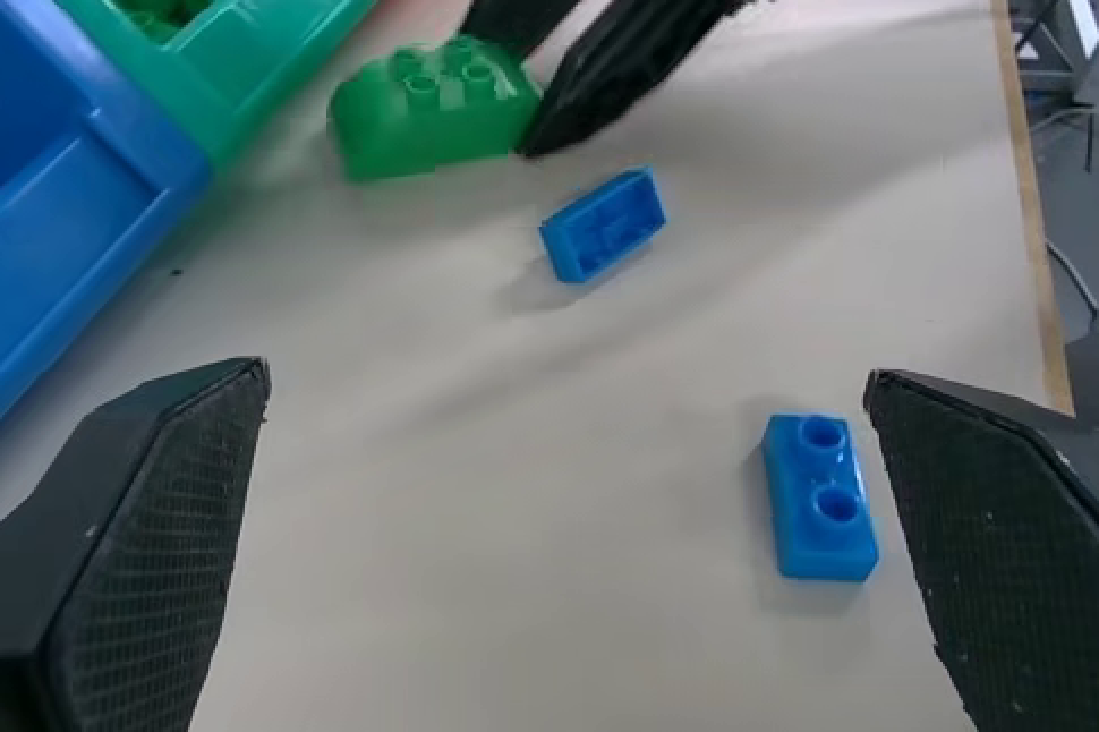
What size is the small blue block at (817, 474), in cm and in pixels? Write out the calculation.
True span ~ 3.2 cm
Opposite edges: (809, 415), (831, 579)
Span in the image = sqrt((831 - 809)**2 + (579 - 415)**2) = 165 px
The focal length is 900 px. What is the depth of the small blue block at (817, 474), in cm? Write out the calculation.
Depth = focal length * true span / span in the image = 900 * 3.2 / 165 = 17.5 cm
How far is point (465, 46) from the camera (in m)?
0.24
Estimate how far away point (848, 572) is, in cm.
15.9
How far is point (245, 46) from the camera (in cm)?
22.0
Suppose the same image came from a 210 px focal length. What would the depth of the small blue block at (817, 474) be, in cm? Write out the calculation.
Depth = focal length * true span / span in the image = 210 * 3.2 / 165 = 4.1 cm
